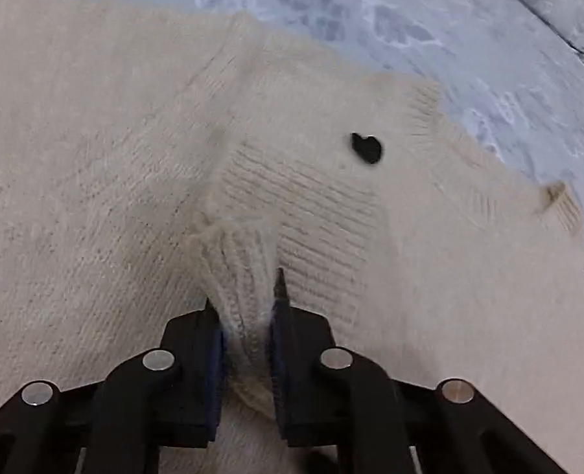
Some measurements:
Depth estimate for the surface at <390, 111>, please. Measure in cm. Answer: 21.5
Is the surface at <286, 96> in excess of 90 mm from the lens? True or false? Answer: True
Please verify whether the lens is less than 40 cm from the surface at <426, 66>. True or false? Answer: True
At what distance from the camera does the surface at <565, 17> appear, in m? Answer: 0.880
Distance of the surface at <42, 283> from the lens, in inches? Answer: 4.2
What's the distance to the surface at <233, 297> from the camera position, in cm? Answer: 10.1
